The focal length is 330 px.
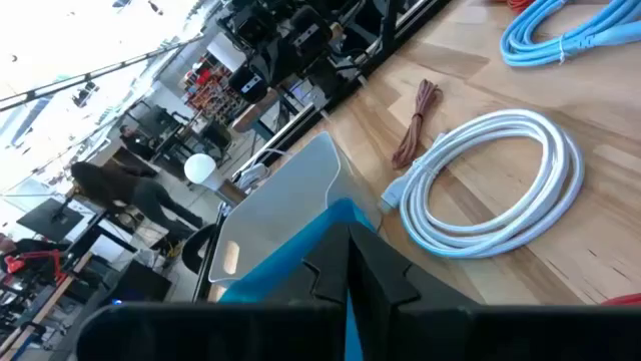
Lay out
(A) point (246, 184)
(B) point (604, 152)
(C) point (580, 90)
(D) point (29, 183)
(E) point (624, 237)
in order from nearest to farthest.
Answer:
(E) point (624, 237)
(B) point (604, 152)
(C) point (580, 90)
(A) point (246, 184)
(D) point (29, 183)

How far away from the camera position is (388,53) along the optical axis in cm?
68.6

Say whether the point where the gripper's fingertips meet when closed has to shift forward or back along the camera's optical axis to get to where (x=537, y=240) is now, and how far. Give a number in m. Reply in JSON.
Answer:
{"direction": "forward", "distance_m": 0.110}

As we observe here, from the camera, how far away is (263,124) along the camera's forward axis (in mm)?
1824

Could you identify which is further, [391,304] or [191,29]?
[191,29]

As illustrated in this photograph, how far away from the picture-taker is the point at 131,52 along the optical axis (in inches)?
178.06

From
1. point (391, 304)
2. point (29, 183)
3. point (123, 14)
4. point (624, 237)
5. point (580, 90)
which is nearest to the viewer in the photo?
point (391, 304)

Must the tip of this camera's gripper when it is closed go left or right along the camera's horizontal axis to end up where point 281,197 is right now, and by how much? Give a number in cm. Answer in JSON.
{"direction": "left", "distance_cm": 6.7}

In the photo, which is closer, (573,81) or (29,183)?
(573,81)

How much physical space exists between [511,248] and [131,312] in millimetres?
243

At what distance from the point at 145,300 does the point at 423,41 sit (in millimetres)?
3631

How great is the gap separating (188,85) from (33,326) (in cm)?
363.7

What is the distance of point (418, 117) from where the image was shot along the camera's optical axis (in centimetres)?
42.0

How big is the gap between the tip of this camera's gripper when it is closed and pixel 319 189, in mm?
340

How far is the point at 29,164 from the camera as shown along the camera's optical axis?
13.078 ft

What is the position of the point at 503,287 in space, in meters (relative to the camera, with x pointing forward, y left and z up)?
(0.215, -0.120, -0.069)

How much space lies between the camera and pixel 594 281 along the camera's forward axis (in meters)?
0.181

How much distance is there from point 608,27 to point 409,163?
213 millimetres

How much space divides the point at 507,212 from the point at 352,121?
1.295 feet

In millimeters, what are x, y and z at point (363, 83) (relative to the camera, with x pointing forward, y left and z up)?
(682, -84, 210)

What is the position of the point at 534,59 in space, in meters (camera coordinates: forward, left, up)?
(0.324, -0.213, 0.125)

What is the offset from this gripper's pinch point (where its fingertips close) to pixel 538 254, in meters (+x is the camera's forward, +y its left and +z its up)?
(0.103, -0.132, -0.027)

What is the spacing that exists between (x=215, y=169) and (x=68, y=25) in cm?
497.5

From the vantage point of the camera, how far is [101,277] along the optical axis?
342.7 cm

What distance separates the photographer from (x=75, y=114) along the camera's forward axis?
4271 mm

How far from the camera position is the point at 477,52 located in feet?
1.447

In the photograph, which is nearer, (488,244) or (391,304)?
(391,304)
